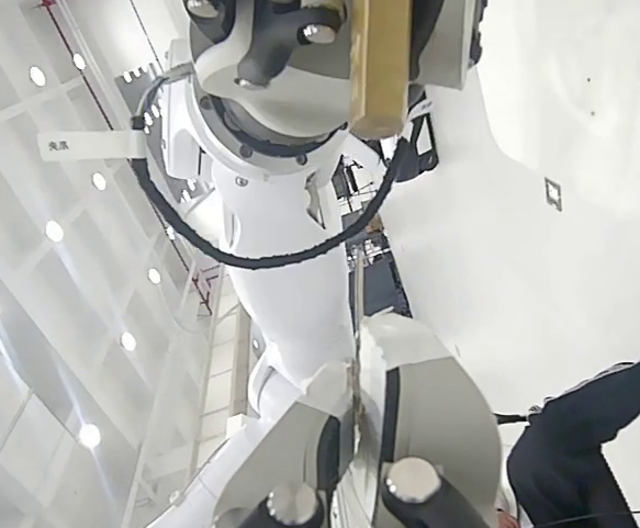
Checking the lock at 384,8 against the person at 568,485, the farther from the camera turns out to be the person.
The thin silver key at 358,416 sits eleven centimetres from the camera.
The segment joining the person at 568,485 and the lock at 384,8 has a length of one hundred thirty-one centimetres.
